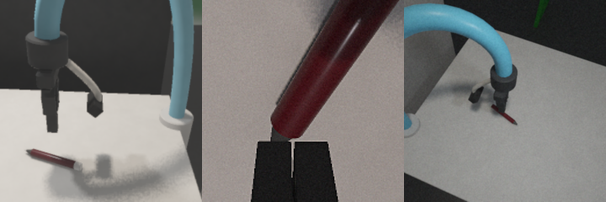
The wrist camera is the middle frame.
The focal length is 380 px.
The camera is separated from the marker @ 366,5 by 12.9 cm.
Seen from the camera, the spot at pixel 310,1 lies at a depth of 14.7 cm.
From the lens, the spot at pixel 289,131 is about 17.2 cm away.
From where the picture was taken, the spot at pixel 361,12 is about 13.1 cm away.
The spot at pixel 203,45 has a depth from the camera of 16.1 cm.
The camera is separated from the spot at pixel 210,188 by 23.6 cm.
